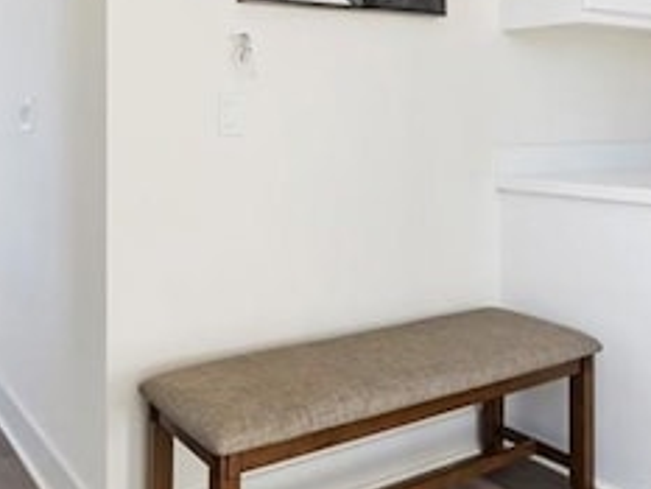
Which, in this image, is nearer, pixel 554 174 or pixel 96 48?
pixel 96 48

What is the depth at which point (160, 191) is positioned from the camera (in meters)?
1.79

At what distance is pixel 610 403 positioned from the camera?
2343 millimetres

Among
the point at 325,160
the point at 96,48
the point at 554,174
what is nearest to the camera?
the point at 96,48

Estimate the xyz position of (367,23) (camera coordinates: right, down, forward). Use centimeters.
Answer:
(11, -63, 208)

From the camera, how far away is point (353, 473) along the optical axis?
2.26 meters

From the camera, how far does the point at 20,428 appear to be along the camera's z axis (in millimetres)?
2423

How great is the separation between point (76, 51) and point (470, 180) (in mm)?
1284

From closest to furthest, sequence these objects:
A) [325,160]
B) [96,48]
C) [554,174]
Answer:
[96,48]
[325,160]
[554,174]

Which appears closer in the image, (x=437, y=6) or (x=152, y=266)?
(x=152, y=266)

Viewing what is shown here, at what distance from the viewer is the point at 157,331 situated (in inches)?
72.6

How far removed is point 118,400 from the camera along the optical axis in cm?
181

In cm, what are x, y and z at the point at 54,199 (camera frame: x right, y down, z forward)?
(-77, -13, 205)

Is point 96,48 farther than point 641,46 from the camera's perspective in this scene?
No

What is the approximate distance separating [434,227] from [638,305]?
22.8 inches

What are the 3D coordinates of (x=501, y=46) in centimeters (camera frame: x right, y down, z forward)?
(57, -66, 245)

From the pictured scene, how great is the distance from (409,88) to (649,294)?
0.85 metres

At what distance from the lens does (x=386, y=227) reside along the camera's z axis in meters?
2.25

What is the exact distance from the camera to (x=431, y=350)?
2.00 metres

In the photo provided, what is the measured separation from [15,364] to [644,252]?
1946mm

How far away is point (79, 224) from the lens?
1.89m

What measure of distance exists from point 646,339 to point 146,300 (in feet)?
4.42

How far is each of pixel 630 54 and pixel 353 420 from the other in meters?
1.92
